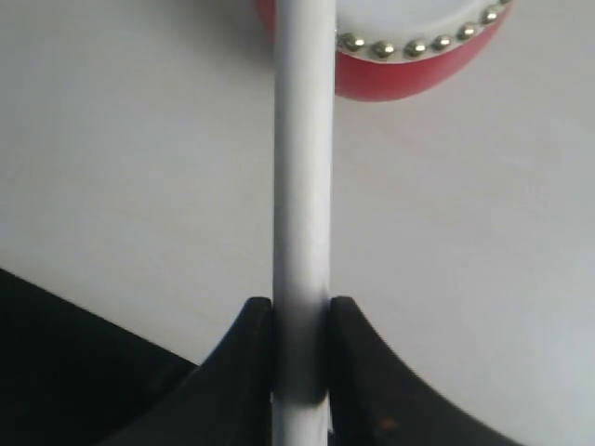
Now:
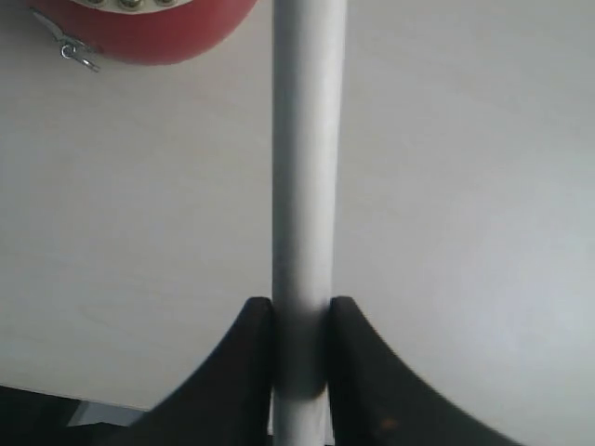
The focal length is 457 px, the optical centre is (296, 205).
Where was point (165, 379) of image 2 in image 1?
hidden
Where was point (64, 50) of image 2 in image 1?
hidden
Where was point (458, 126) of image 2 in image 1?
out of view
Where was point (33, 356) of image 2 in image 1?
[204, 336]
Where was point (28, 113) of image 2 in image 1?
[243, 125]
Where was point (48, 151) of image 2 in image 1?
[253, 161]
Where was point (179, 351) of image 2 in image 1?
hidden
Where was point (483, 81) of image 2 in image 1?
out of view
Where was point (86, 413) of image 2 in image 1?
hidden
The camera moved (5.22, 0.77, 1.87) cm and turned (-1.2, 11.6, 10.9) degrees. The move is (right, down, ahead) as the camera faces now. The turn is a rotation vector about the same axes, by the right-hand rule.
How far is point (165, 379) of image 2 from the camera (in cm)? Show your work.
Match in image 1: hidden, so can't triangulate
Depth: about 29.5 cm
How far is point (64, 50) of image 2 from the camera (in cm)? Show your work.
Match in image 1: hidden, so can't triangulate
Depth: about 27.3 cm
